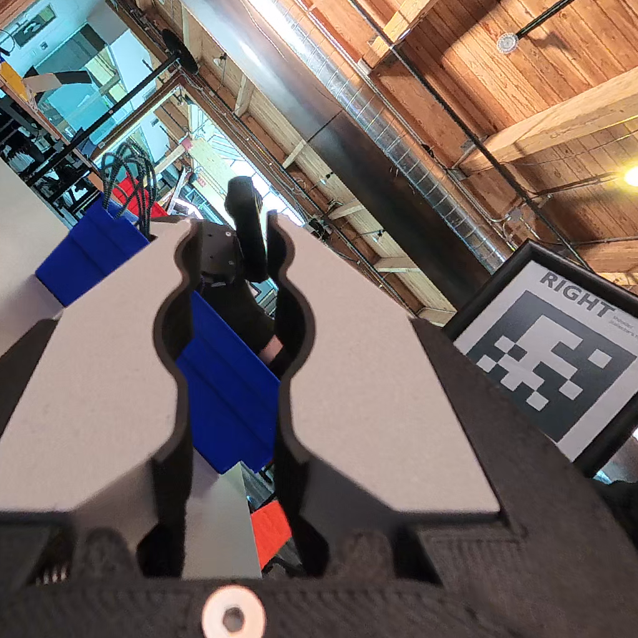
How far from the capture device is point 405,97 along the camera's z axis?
14.791 feet

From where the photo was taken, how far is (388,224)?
479.6cm

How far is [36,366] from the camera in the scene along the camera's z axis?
3.07 inches

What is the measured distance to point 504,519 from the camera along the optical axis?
0.228ft

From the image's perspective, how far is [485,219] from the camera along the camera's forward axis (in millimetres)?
4527

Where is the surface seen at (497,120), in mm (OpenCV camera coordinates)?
(1429, -1670, 4307)

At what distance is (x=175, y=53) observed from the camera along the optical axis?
146.17 inches

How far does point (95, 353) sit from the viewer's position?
8.2 cm

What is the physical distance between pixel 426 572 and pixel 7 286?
1.304 ft

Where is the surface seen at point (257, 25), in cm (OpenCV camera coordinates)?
(-57.3, -269.6, 431.6)

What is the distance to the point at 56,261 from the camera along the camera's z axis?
0.403m

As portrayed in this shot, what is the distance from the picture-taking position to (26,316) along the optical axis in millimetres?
348

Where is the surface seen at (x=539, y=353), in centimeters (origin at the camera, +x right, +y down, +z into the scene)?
(29.0, 3.9, 75.3)
